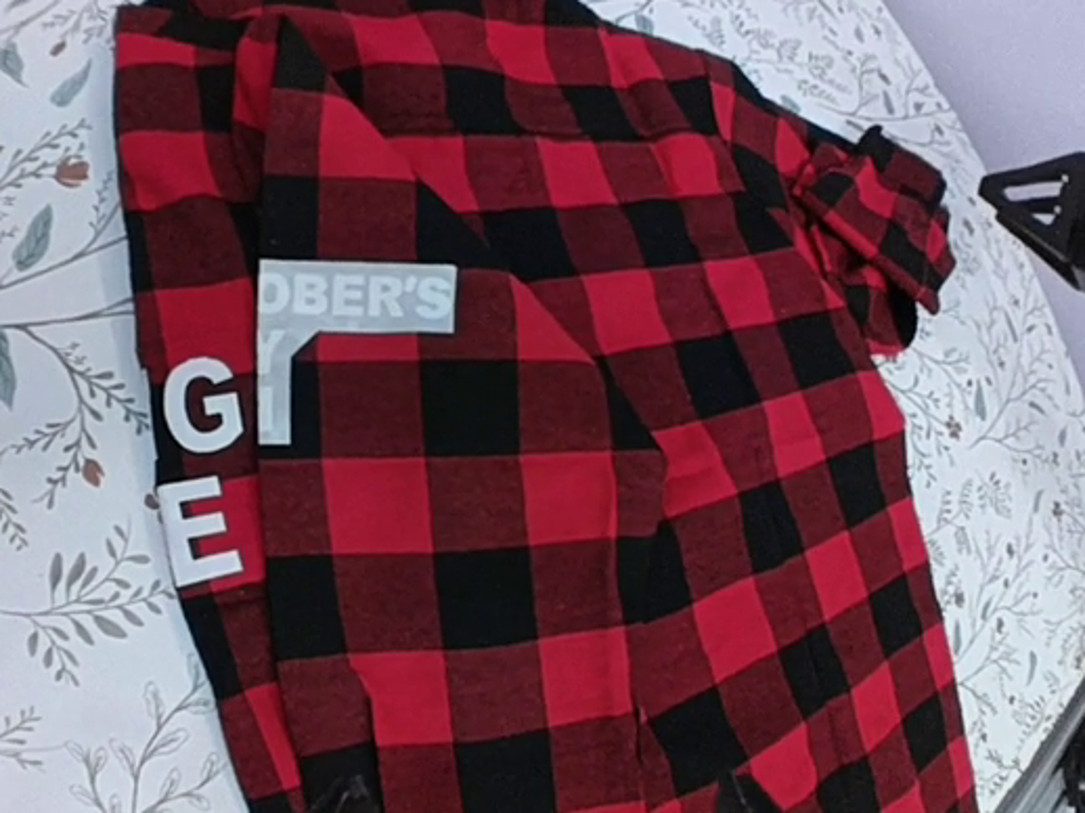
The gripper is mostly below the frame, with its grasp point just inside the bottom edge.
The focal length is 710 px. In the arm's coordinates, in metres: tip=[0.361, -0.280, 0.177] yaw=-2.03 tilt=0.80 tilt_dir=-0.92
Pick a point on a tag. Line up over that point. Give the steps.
Tag: pixel (306, 298)
Going straight down, the gripper lands at: (356, 699)
Error right in the picture ≈ -0.028 m
Error up in the picture ≈ 0.145 m
Picture right, in the arm's axes = (cos(yaw), sin(yaw)) = (cos(-2.03), sin(-2.03)) = (-0.443, -0.896)
Picture up, in the arm's axes = (-sin(yaw), cos(yaw)) = (0.896, -0.443)
Move = error right · picture right + error up · picture up = -0.028 · (-0.443, -0.896) + 0.145 · (0.896, -0.443) = (0.142, -0.039) m
Goal = tip + move = (0.361, -0.280) + (0.142, -0.039) = (0.503, -0.319) m
Length of the move = √(0.142² + (-0.039)²) = 0.147 m
Lined up before moving (within 0.02 m)? 0.147 ≥ 0.02, so no
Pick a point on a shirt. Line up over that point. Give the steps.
Shirt: pixel (562, 556)
Going straight down, the gripper lands at: (356, 699)
Error right in the picture ≈ 0.080 m
Error up in the picture ≈ 0.055 m
Picture right, in the arm's axes = (cos(yaw), sin(yaw)) = (cos(-2.03), sin(-2.03)) = (-0.443, -0.896)
Picture up, in the arm's axes = (-sin(yaw), cos(yaw)) = (0.896, -0.443)
Move = error right · picture right + error up · picture up = 0.080 · (-0.443, -0.896) + 0.055 · (0.896, -0.443) = (0.014, -0.096) m
Goal = tip + move = (0.361, -0.280) + (0.014, -0.096) = (0.375, -0.376) m
Length of the move = √(0.014² + (-0.096)²) = 0.097 m
Lined up before moving (within 0.02 m)? 0.097 ≥ 0.02, so no
